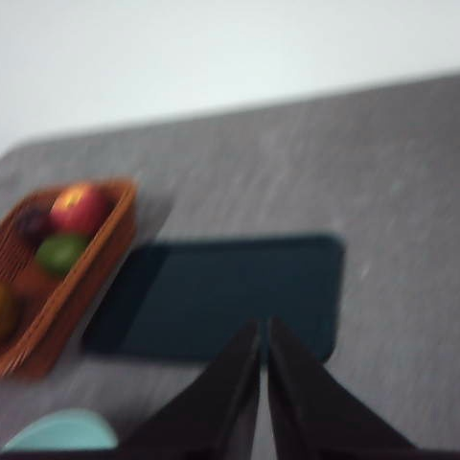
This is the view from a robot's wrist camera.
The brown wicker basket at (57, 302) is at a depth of 0.429 m.
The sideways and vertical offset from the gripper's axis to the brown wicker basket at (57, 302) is 0.202 m left and 0.151 m down.
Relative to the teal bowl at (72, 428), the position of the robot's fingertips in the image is higher.
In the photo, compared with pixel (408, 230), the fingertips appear lower.
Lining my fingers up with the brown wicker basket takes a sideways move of 0.202 m left.
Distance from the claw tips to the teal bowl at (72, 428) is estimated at 0.290 m.
